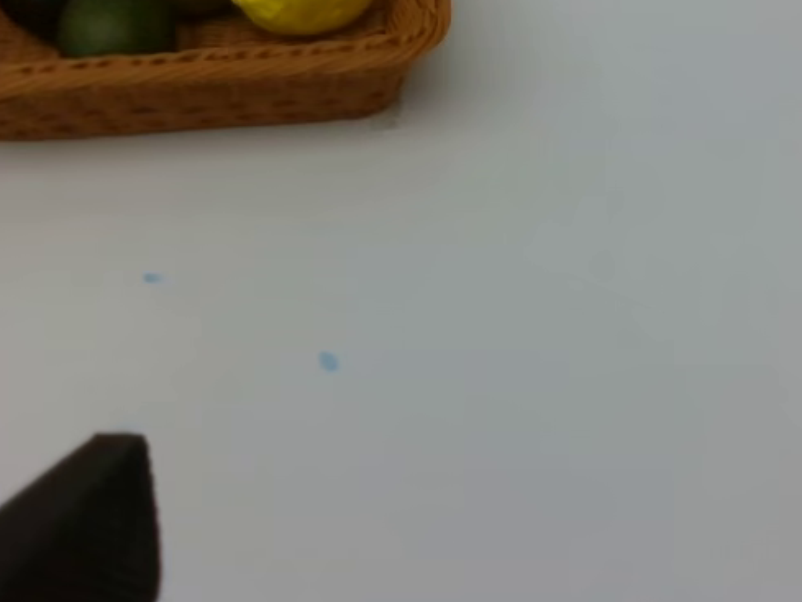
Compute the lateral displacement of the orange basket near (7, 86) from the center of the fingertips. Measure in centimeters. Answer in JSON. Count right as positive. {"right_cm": -22}
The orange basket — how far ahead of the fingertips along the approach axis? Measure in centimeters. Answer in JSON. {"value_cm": 36}
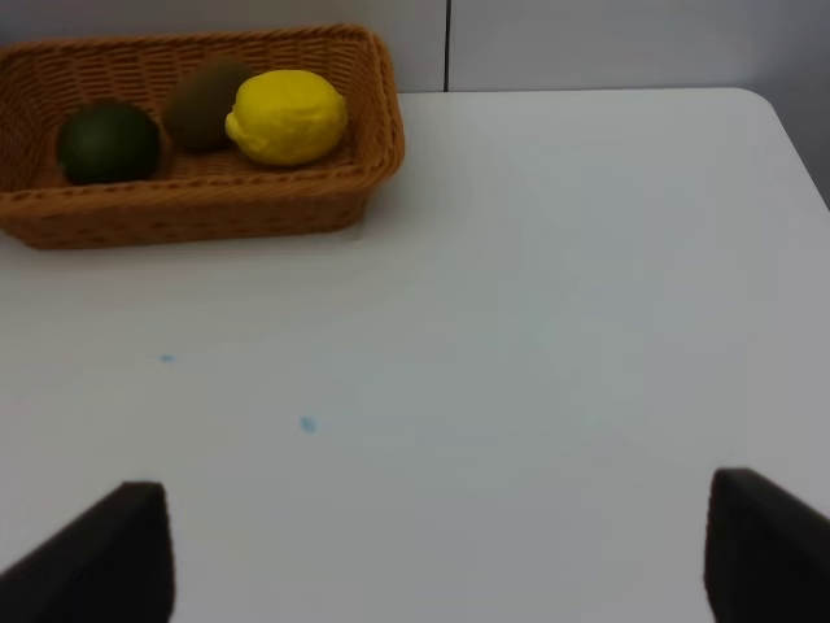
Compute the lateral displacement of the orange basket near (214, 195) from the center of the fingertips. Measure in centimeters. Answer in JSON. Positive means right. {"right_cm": -12}
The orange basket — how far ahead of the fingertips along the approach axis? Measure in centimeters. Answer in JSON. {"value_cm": 37}
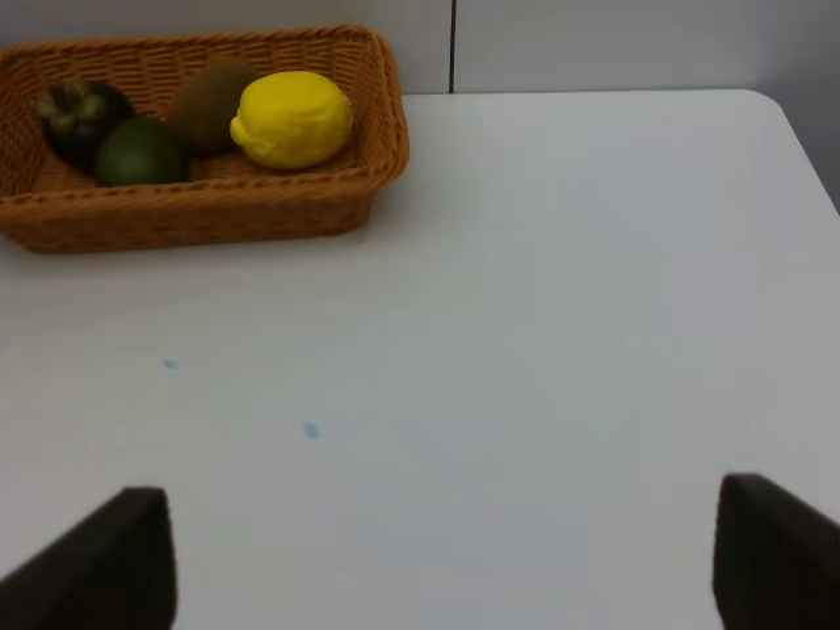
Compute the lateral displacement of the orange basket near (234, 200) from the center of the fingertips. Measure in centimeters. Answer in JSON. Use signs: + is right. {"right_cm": -11}
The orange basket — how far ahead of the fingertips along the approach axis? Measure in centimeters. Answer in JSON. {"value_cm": 37}
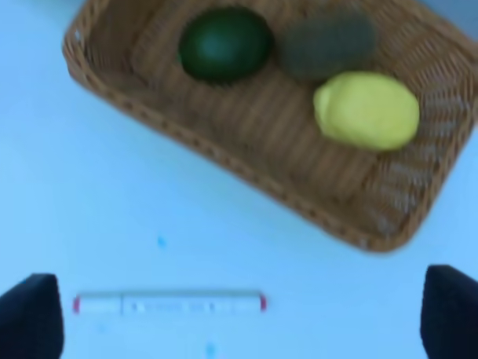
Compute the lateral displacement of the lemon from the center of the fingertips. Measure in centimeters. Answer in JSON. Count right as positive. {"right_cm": 10}
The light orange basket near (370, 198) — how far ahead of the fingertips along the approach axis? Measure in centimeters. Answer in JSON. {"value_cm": 27}
